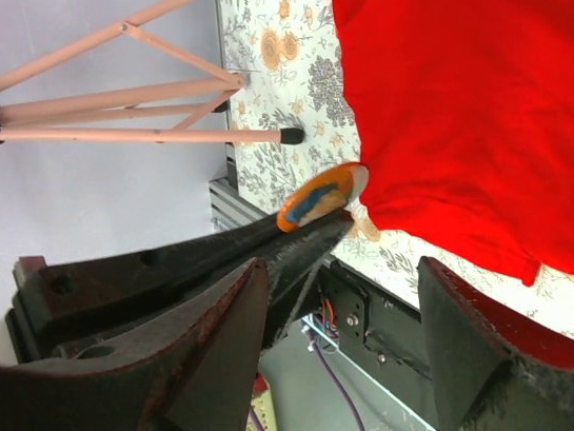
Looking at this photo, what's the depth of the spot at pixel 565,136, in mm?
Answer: ~270 millimeters
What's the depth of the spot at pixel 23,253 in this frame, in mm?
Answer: ~690 millimeters
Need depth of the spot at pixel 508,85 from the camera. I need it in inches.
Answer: ~11.4 inches
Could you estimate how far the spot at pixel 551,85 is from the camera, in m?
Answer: ~0.268 meters
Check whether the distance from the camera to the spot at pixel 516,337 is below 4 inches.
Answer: yep
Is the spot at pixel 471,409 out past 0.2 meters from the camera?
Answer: nope
